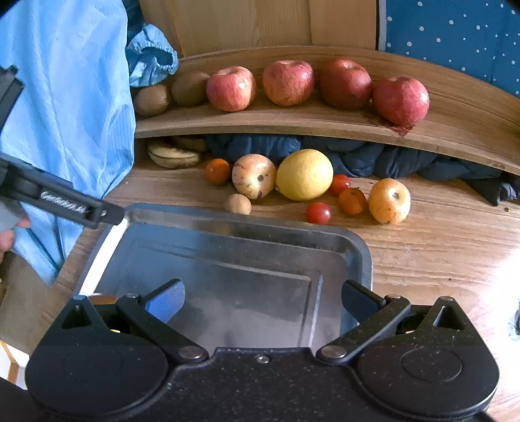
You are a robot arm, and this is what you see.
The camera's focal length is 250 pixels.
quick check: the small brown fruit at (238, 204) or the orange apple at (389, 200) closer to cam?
the orange apple
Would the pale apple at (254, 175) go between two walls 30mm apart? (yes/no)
no
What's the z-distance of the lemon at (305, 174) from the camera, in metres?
0.238m
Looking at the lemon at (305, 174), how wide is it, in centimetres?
6.1cm
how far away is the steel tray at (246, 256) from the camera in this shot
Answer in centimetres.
24.0cm
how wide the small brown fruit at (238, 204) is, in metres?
0.030m
